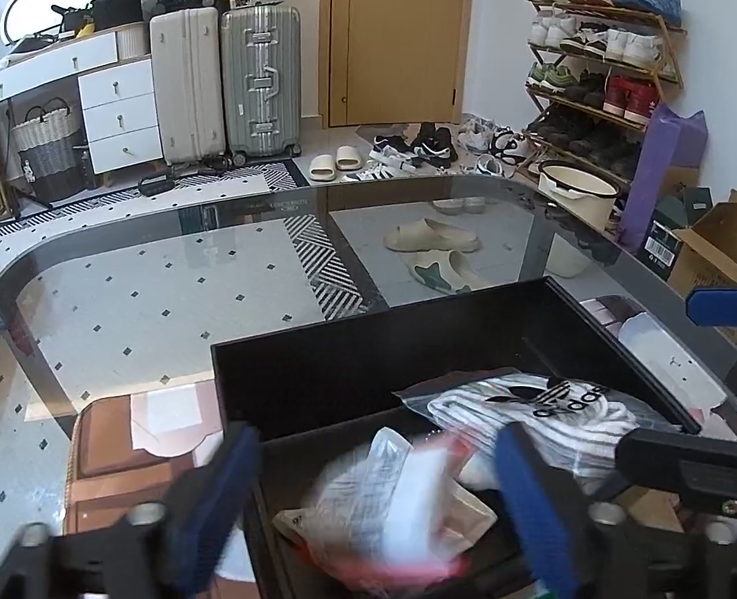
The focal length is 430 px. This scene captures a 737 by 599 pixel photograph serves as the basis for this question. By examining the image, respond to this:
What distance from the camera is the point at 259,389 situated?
7.15 inches

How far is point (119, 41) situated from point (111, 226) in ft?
5.040

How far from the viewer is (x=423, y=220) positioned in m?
0.476

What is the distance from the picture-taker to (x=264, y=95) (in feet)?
5.454

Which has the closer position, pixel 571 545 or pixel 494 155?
pixel 571 545

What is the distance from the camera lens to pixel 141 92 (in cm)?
148.6

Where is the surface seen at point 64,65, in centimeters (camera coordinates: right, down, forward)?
(-128.0, -99.7, 124.1)

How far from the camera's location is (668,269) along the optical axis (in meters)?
1.171

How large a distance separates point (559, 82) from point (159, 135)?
1736mm

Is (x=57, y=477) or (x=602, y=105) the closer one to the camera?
(x=57, y=477)

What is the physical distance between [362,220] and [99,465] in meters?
0.362

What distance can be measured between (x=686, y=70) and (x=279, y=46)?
164.2 cm

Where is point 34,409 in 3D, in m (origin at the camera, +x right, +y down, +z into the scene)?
(-0.229, 0.072, 0.217)

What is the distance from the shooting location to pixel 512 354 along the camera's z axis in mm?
241

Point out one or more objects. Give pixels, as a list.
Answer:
- red-white packet (401, 515)

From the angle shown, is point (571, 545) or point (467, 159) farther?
point (467, 159)

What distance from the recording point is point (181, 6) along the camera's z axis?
135.1 cm

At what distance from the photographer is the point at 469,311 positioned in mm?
208
